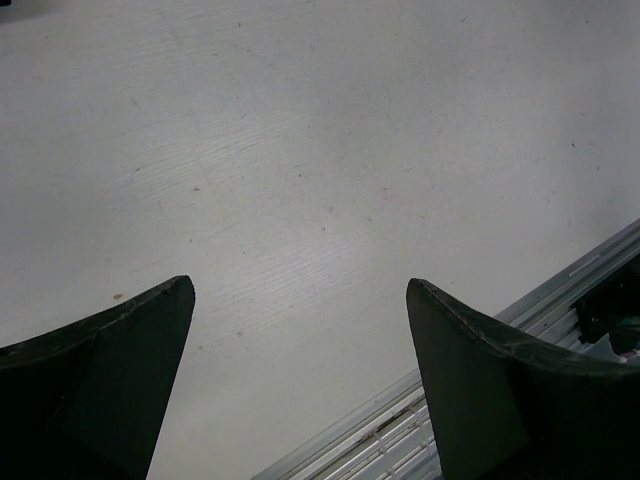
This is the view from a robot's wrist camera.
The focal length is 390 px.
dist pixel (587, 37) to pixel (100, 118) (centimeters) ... 61
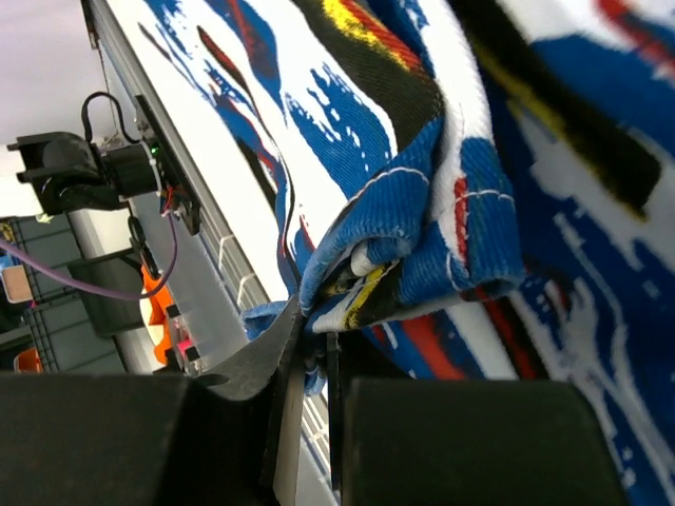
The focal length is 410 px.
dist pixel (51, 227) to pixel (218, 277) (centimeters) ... 251
